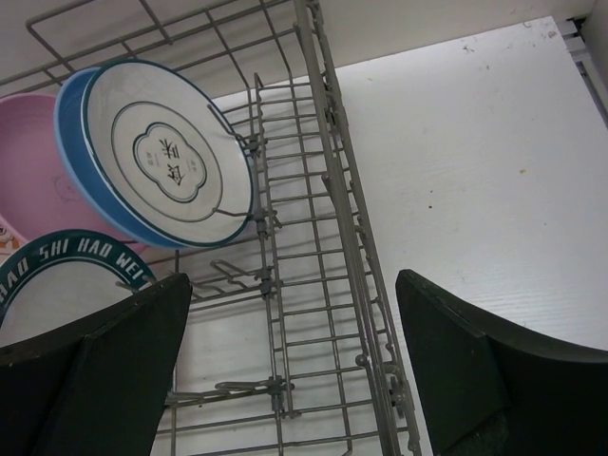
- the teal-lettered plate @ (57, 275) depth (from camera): 301 millimeters
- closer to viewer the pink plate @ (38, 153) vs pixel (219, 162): The pink plate @ (38, 153)
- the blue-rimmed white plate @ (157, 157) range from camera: 359 millimeters
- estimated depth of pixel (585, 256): 362 millimeters
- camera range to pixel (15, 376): 61 millimeters
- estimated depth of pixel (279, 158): 452 millimeters
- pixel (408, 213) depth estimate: 422 millimeters
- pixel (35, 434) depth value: 66 millimeters
